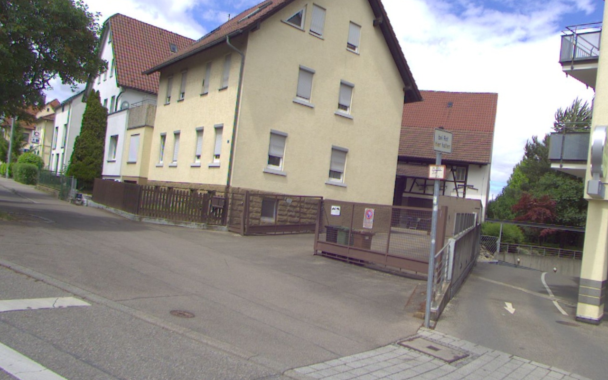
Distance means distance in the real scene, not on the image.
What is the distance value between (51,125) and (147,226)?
168ft

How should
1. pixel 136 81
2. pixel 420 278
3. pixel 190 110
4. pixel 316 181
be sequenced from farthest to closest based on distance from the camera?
1. pixel 136 81
2. pixel 190 110
3. pixel 316 181
4. pixel 420 278

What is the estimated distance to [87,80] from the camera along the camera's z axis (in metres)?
13.5

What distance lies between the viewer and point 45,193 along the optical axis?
33.7 m

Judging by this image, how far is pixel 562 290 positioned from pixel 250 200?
11.9m

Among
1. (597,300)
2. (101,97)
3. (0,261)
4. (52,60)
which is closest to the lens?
(0,261)

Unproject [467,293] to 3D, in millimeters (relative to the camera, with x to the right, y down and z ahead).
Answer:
(4186, 2564, 11530)

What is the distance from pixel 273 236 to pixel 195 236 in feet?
11.0

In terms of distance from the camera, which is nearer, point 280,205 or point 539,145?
point 280,205

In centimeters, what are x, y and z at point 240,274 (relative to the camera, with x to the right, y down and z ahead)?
(-126, 165, 960)

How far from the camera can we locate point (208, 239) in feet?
51.5

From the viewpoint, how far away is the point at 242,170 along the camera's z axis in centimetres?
1904

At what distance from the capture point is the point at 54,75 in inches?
547

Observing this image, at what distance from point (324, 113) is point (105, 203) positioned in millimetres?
10733

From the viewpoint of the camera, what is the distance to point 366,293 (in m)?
8.89

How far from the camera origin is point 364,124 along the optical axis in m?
22.7

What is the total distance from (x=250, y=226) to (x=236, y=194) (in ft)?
5.46

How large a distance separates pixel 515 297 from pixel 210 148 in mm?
13675

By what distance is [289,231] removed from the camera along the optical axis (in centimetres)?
1974

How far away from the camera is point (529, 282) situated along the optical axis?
1704 cm

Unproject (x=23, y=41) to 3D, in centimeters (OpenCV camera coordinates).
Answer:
(-686, -352, 1263)

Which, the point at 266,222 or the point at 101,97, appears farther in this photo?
the point at 101,97

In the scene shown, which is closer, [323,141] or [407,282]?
[407,282]
